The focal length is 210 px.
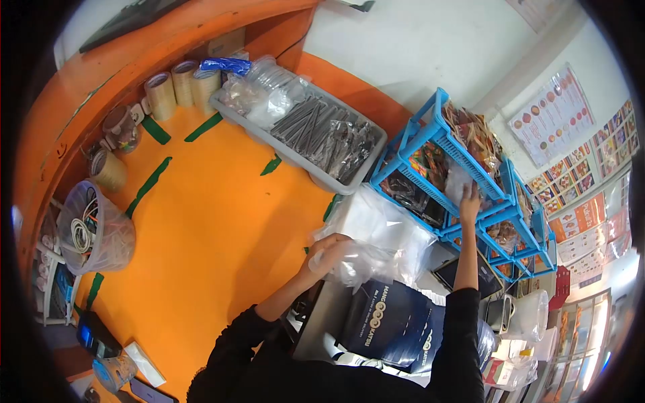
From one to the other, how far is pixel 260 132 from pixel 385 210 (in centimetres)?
38.4

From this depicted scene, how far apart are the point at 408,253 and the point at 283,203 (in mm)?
360

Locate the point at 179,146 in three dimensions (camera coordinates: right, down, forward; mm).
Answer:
(-440, -164, 474)

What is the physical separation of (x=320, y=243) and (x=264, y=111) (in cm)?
40.9

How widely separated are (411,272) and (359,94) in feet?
1.911

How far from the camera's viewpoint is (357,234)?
0.516 m

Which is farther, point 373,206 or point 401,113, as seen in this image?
point 401,113

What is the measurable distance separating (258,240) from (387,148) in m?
0.464

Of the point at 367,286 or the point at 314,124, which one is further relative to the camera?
the point at 314,124

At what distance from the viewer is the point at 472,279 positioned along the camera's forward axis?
32.8 cm

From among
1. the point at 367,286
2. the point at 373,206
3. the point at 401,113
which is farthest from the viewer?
the point at 401,113

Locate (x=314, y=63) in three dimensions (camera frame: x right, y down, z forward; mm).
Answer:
(-53, -483, 598)

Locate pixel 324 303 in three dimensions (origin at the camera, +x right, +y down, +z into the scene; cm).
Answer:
(-1.2, 23.7, 44.5)

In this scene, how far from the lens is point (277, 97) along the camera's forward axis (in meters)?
0.541

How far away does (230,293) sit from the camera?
38.5 centimetres

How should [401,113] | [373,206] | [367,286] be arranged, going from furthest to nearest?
[401,113], [373,206], [367,286]

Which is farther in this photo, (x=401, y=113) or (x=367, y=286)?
(x=401, y=113)

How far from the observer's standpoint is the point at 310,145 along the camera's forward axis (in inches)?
20.24

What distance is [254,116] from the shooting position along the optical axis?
50.9 centimetres

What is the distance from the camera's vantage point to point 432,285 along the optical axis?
557 mm

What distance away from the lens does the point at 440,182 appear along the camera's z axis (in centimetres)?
51.5

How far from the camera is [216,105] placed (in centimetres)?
48.4

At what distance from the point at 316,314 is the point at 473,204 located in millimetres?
445
